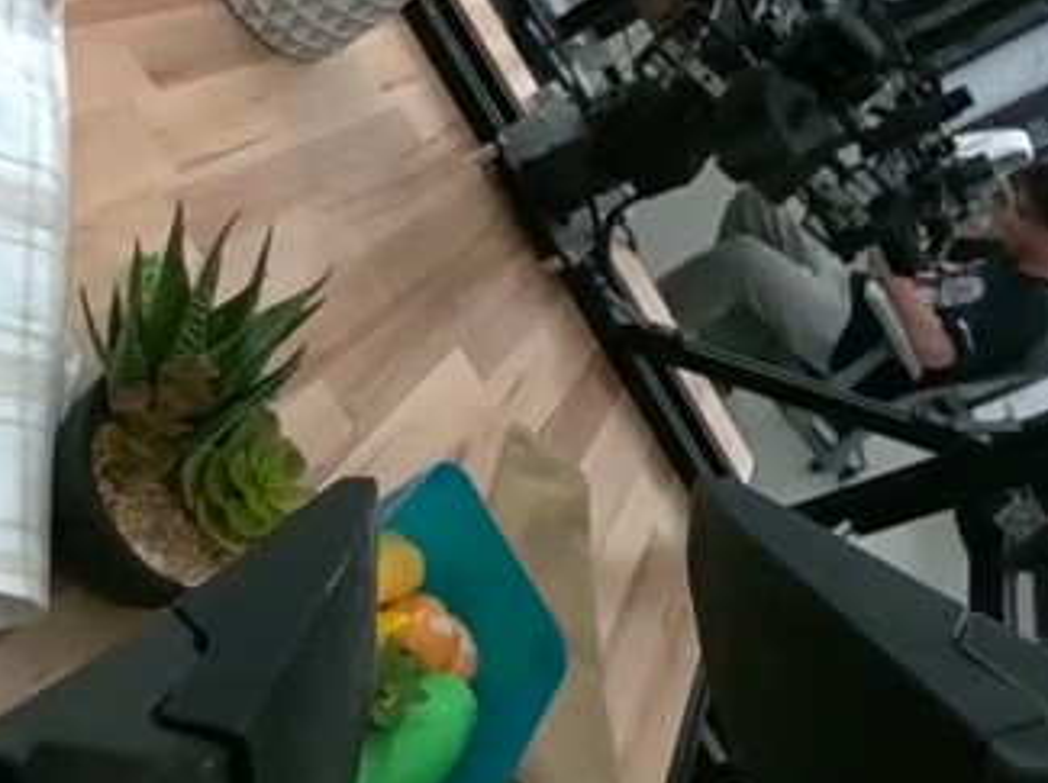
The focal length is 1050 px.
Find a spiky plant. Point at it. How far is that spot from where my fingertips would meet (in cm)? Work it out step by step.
Where the fingertips would meet: at (555, 533), depth ≈ 11.0 cm
Spiky plant: at (182, 346), depth ≈ 37.8 cm
Ahead = object depth - fingertip depth = 37.8 - 11.0 = 26.8 cm
Right of the fingertips ≈ -11.0 cm
Down from the fingertips ≈ -2.1 cm
Distance = √(ahead² + right² + down²) = √(26.8² + (-11.0)² + (-2.1)²) = 29.0 cm
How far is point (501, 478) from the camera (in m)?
0.685
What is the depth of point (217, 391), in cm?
37.6
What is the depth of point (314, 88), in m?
0.693
